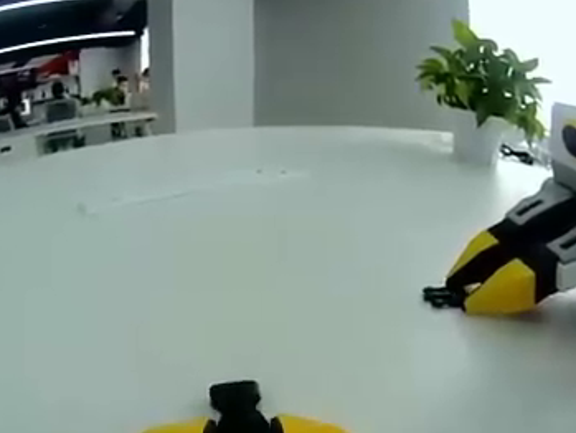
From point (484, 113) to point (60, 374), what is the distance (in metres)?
0.871

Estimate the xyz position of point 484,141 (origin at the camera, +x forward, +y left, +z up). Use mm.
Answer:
(779, -504, 200)

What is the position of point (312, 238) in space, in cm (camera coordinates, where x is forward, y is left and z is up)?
(29.0, -2.1, -1.8)

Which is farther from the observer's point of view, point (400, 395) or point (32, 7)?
point (32, 7)

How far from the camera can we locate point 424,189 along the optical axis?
48.0cm

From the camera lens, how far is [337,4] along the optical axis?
238.2 centimetres

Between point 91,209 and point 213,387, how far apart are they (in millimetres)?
293

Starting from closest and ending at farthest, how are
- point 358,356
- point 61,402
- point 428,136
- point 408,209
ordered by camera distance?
point 61,402 → point 358,356 → point 408,209 → point 428,136

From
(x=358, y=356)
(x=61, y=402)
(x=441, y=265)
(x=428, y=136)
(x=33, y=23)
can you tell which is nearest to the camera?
(x=61, y=402)

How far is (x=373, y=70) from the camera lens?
92.46 inches

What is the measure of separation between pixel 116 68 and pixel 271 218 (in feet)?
16.705

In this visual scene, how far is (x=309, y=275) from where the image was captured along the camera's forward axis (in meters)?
0.235

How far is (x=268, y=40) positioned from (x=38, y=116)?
234.1cm

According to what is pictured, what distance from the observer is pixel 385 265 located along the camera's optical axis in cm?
25.4

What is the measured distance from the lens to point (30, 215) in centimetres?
32.4

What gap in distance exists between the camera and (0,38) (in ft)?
9.647

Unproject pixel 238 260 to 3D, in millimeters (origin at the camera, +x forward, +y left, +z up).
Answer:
(249, 35, -31)

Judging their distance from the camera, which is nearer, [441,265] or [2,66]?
[441,265]

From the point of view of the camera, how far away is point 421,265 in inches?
10.17

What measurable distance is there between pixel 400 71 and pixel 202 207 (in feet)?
7.552

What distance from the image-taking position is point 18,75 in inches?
100.08

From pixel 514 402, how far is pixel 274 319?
0.139 meters

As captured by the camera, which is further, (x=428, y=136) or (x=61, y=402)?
(x=428, y=136)
